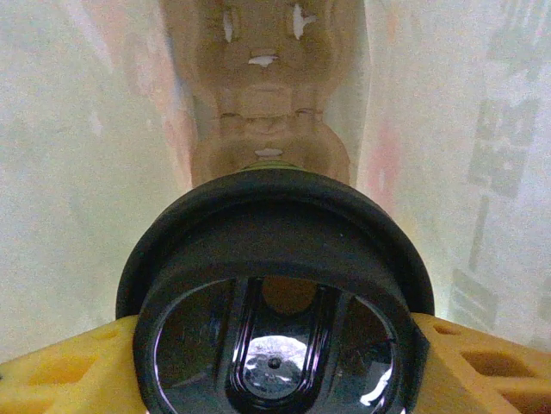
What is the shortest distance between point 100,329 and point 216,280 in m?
0.036

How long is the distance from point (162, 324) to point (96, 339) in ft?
0.052

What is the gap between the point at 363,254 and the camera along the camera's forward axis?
0.264ft

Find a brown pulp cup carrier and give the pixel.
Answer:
(263, 129)

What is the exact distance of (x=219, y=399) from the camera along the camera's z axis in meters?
0.086

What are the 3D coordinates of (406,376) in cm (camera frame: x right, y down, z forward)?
(3.4, 4.2, 8.4)

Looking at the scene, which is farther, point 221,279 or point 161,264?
point 161,264

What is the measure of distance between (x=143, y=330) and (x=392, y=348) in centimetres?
5.8

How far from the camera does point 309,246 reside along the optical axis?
7.4cm

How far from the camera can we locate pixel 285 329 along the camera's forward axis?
0.083 m

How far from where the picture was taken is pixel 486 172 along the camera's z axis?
0.869 ft

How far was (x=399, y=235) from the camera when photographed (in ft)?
0.295

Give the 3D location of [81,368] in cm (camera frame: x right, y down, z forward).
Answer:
(-3.9, 3.3, 6.9)

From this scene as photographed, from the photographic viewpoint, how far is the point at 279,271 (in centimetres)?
6.9

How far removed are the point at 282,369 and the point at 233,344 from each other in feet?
0.048

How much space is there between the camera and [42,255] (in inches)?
11.54
